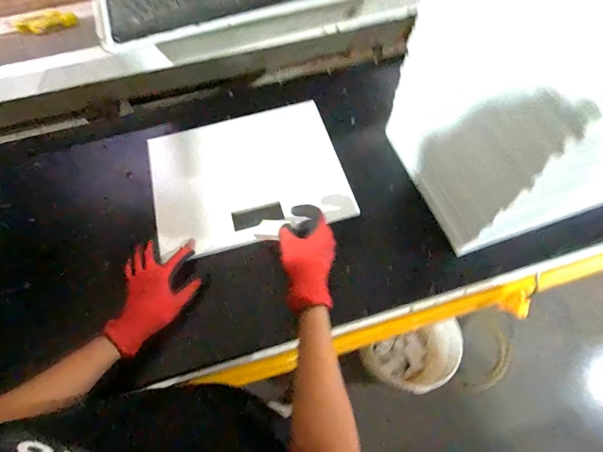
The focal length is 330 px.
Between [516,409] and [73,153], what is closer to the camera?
[73,153]

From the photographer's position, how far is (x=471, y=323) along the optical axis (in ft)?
4.786

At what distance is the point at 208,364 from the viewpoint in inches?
21.64

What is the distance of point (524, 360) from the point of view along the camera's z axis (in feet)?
5.403

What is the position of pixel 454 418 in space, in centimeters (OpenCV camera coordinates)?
(74.6, 94.0, 162.0)

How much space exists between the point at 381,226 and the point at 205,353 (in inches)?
16.06

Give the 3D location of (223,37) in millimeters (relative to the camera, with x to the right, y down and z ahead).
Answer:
(-159, -385, 680)

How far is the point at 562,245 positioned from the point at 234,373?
2.177ft

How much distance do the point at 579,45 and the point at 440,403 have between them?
5.379ft

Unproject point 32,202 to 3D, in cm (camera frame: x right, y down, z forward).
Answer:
(-61.0, -5.4, 75.5)

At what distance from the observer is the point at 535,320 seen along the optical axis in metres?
1.769

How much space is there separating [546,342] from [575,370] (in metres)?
0.165

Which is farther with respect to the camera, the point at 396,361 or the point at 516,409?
the point at 516,409

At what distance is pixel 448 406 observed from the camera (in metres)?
1.688

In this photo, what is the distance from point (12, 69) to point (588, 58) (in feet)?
4.274

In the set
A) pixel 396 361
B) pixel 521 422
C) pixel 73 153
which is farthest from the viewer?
pixel 521 422

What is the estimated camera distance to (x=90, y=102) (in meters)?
0.739

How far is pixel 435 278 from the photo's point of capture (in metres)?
0.597

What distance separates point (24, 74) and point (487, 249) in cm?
95.0

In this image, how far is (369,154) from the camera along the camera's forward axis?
715 mm

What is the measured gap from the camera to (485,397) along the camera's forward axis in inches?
64.11

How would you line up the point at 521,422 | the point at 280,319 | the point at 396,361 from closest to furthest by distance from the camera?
the point at 280,319
the point at 396,361
the point at 521,422

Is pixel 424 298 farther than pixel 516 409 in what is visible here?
No
